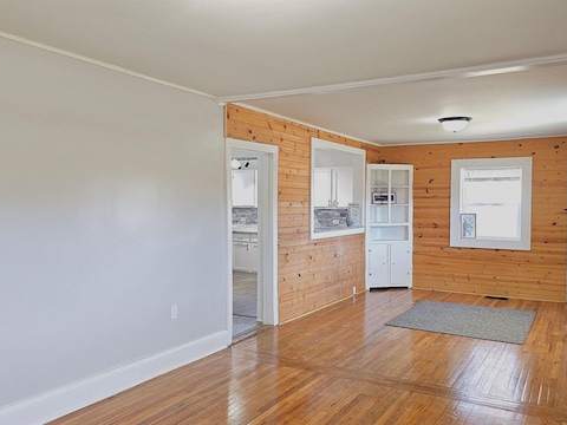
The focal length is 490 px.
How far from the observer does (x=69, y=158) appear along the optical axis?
3.24m

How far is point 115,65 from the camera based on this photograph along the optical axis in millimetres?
3484

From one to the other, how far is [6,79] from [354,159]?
18.0ft

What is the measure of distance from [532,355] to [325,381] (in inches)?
80.6

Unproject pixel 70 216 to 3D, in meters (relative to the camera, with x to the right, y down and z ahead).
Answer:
(-1.42, 0.03, 3.26)

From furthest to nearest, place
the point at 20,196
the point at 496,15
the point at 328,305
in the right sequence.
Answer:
the point at 328,305
the point at 20,196
the point at 496,15

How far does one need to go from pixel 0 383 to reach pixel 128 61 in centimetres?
218

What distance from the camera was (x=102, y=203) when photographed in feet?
11.4

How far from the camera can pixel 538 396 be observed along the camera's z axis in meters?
3.58

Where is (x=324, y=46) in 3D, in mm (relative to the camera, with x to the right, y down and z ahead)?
(244, -992, 2935)

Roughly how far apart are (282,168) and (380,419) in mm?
3117

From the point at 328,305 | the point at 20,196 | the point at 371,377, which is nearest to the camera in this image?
the point at 20,196

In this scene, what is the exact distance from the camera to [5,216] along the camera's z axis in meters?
2.88

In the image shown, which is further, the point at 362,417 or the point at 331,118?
the point at 331,118

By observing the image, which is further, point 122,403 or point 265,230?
point 265,230

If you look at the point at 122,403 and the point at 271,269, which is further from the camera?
the point at 271,269

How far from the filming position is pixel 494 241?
7391mm

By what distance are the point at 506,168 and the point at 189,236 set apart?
5.24 metres

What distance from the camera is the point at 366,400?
3488mm

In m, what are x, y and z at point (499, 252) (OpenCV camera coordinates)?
(3.23, 0.59, 7.36)

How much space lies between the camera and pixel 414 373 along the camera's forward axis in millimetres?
4020

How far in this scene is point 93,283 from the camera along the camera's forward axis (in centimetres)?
344

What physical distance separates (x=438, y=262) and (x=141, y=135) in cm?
558
